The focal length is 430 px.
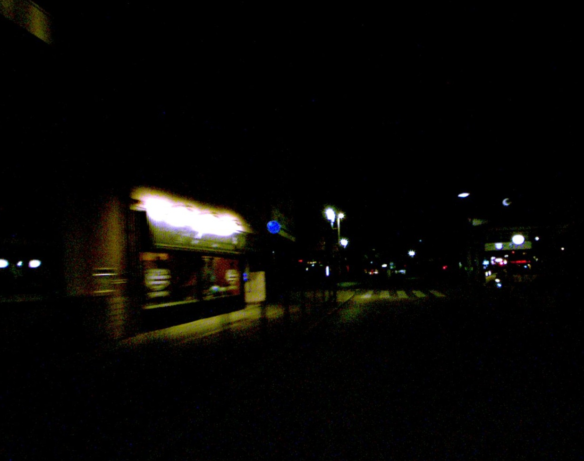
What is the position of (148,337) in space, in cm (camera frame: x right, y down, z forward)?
(-345, 269, 1160)

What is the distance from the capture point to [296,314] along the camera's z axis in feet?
50.7

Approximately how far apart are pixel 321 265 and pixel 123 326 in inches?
1940

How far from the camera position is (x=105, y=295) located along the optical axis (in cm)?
1035

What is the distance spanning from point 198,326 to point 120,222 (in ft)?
13.1

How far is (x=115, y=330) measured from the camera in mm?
10492

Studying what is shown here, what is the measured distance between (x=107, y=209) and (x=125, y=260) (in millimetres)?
1240

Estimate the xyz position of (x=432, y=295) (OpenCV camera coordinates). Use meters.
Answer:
(8.21, 3.70, 23.79)

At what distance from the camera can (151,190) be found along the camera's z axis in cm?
1218

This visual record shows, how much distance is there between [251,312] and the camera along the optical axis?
16908 millimetres

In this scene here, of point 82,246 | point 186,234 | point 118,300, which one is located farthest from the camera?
point 186,234

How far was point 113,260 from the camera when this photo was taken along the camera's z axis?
10666mm

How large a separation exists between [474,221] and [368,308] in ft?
29.4

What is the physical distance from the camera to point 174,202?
43.6 ft

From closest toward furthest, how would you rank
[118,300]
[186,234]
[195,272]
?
1. [118,300]
2. [186,234]
3. [195,272]

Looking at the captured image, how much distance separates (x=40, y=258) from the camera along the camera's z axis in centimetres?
975

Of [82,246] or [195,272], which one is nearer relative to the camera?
[82,246]

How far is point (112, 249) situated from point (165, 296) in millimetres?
4150

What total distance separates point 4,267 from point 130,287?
8.53ft

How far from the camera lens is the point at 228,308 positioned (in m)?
16.1

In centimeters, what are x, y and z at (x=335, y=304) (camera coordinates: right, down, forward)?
(201, 323, 1887)

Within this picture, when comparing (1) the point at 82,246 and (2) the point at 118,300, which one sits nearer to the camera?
(1) the point at 82,246
